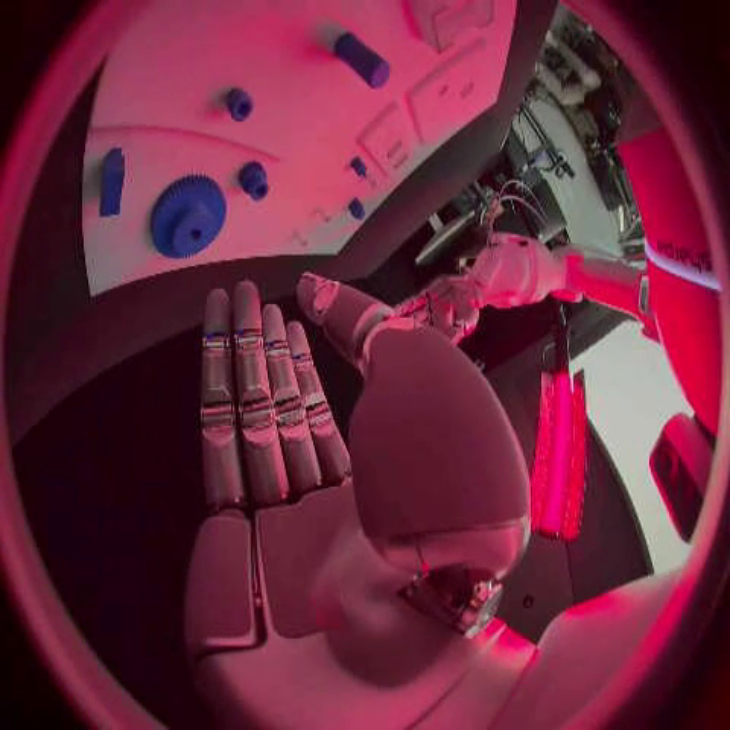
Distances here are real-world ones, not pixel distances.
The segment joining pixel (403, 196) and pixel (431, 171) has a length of 7 centimetres.
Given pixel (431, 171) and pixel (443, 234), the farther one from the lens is pixel (443, 234).
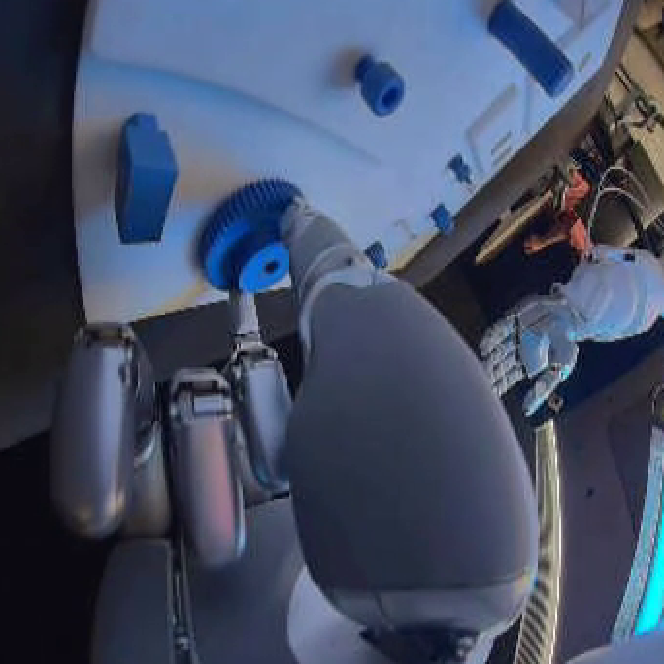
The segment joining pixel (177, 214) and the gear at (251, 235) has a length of 3 centimetres.
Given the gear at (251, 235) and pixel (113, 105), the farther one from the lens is the gear at (251, 235).
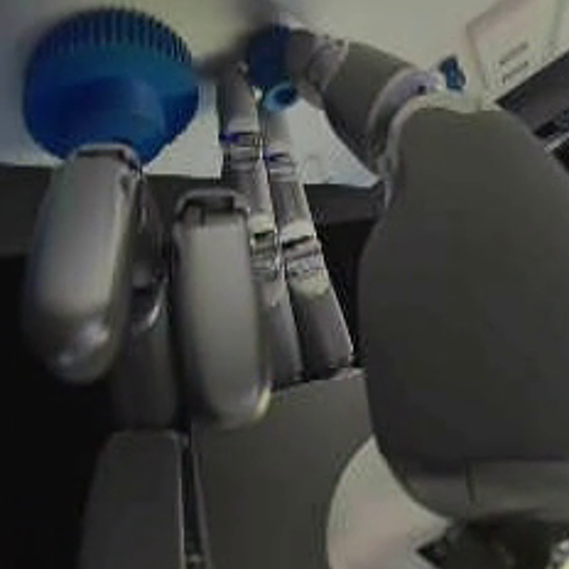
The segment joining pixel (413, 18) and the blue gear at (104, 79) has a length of 13 centimetres.
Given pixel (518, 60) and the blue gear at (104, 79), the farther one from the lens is pixel (518, 60).
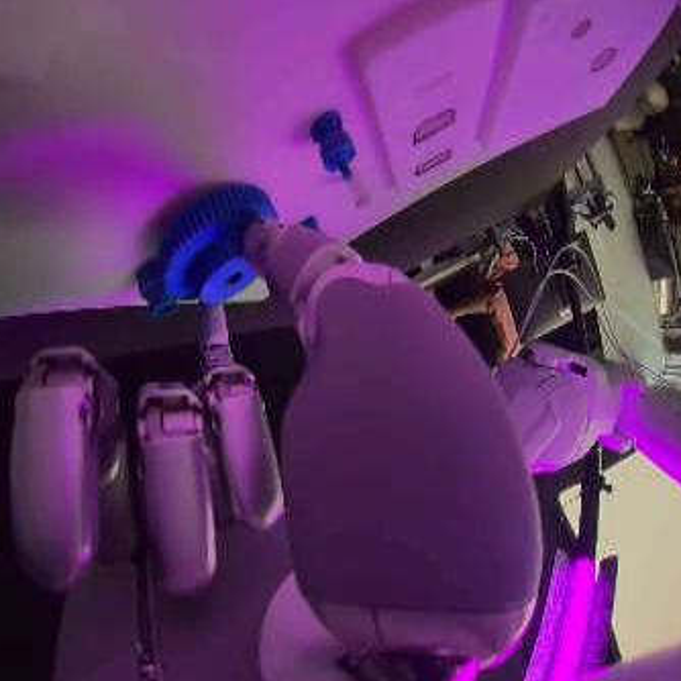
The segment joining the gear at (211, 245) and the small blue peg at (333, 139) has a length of 7 centimetres.
